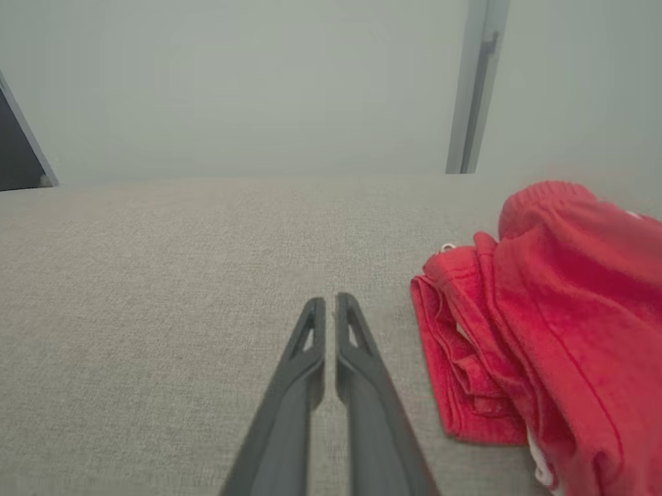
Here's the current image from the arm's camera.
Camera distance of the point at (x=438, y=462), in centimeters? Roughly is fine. 16 cm
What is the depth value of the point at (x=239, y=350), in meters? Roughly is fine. 0.21 m
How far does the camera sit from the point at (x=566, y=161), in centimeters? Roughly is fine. 70 cm
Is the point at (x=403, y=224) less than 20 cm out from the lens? No
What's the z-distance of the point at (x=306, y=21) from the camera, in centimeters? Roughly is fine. 62 cm
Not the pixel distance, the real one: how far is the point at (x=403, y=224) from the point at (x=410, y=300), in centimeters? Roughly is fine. 11 cm
